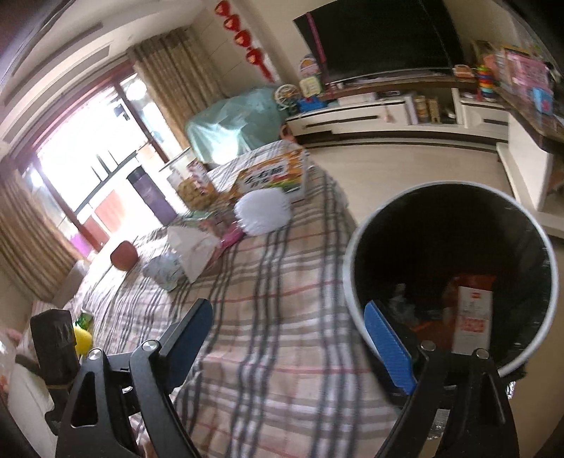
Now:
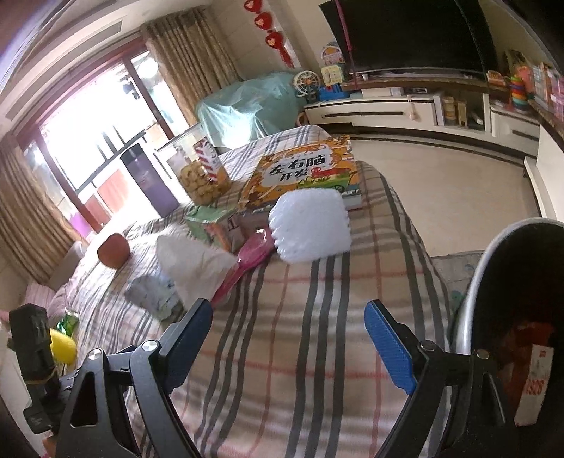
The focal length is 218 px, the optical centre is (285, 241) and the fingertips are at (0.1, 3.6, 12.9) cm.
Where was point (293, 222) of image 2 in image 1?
[252, 210]
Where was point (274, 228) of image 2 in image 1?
[240, 215]
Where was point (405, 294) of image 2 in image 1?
[320, 244]
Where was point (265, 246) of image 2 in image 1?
[238, 230]
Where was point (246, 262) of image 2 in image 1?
[226, 242]
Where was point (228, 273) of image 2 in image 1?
[215, 250]
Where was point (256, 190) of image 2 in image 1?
[234, 195]
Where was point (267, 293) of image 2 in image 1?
[239, 257]
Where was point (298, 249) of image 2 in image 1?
[253, 225]
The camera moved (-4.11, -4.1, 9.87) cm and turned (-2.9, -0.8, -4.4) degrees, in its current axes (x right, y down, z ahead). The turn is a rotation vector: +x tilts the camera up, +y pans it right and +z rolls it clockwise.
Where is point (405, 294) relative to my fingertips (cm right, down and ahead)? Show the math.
Same point in image 1: (320, 244)
Lens distortion: too large to triangulate
Estimated depth ≈ 12.7 cm
Right of the camera ≈ 8.1 cm
Down from the camera ≈ 3.5 cm
From the fingertips = (right, down, depth) − fingertips = (8.1, 3.5, 12.7) − (0.1, 3.6, 12.9) = (8.0, -0.1, -0.2) cm
Between the fingers? no
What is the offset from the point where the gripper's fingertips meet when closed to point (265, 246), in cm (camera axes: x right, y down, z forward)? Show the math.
Same point in image 1: (238, 230)
Lens distortion: small
Without the rotation = (238, 230) rotated by (2.9, 0.8, 4.4) degrees = (242, 215)
Disparity in y = 215 − 246 = -31 px
Pixels from centre = 215 − 241 = -26 px
Depth = (focal length × move down − pixels from centre × move ahead) ÷ disparity = (218 × (-4.1) − (-26) × 9.87) ÷ (-31) = (-893.8 − (-256.62)) ÷ (-31) = -637.18 ÷ (-31) = 20.6 cm
Right of the camera = (x − centre x) × depth ÷ focal length = (265 − 285) × 20.6 ÷ 218 = -1.9 cm
Down from the camera = (y − centre y) × depth ÷ focal length = (246 − 241) × 20.6 ÷ 218 = 0.5 cm
From the fingertips = (right, down, depth) − fingertips = (-1.9, 0.5, 20.6) − (0.1, 3.6, 12.9) = (-2.0, -3.1, 7.7) cm
Between the fingers? no
